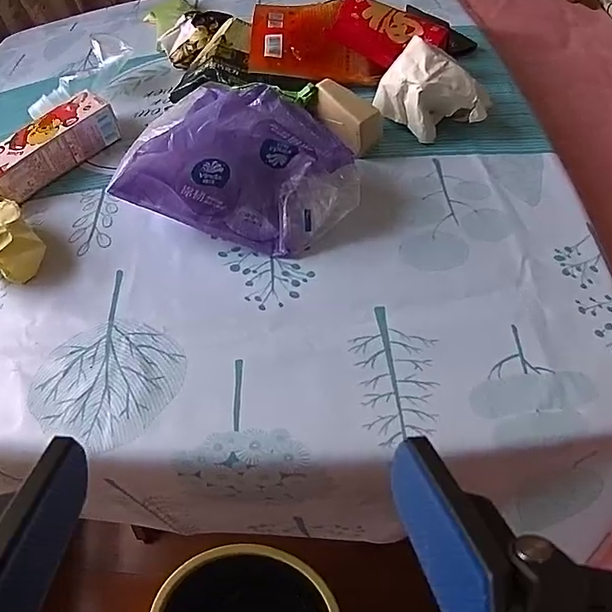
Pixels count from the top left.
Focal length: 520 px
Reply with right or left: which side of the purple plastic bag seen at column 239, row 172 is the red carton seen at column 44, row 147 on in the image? Left.
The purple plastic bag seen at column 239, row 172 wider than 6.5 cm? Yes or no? Yes.
